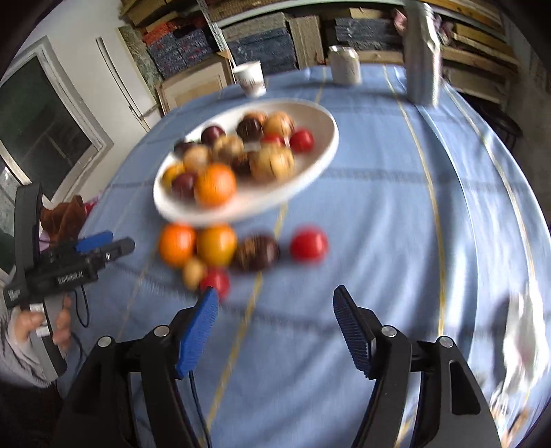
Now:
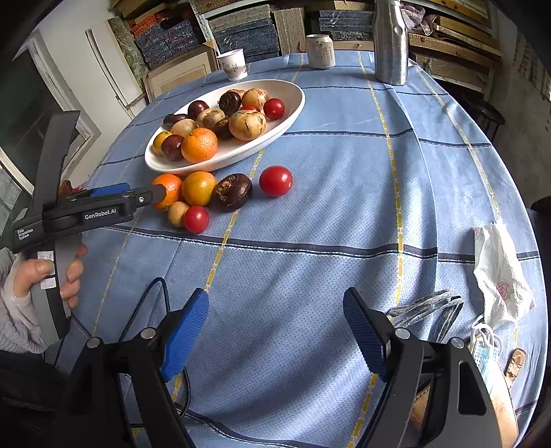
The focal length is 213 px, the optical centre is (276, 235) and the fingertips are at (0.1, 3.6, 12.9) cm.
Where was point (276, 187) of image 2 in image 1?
[308, 250]
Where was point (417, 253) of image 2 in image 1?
[455, 335]
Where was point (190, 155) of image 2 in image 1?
[205, 202]
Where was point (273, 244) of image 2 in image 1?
[304, 321]
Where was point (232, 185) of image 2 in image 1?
[257, 250]
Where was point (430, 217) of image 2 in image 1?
[473, 291]
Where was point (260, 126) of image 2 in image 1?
[287, 167]
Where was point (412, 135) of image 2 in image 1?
[457, 184]
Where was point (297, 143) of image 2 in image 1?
[329, 188]
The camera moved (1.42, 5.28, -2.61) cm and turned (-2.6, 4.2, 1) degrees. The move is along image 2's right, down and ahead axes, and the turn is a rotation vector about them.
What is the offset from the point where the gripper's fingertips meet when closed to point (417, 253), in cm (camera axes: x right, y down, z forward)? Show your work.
Same point in image 1: (455, 335)
Lens distortion: too large to triangulate
Depth ≈ 14.3 cm
Right of the camera ≈ 11.2 cm
Down from the camera ≈ 1.4 cm
Offset = (right, down, depth) − fingertips = (11.2, 1.4, 14.3) − (0.1, 3.6, 12.9) = (11.1, -2.2, 1.4) cm
Would closing now pinch that exact spot? no
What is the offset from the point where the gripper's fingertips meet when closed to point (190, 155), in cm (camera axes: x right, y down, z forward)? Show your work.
Same point in image 1: (205, 202)
Lens distortion: too large to triangulate
Depth ≈ 22.8 cm
Right of the camera ≈ -10.4 cm
Down from the camera ≈ -9.6 cm
Offset = (right, down, depth) − fingertips = (-10.4, -9.6, 22.8) − (0.1, 3.6, 12.9) = (-10.5, -13.2, 9.9) cm
Would closing now pinch that exact spot? no
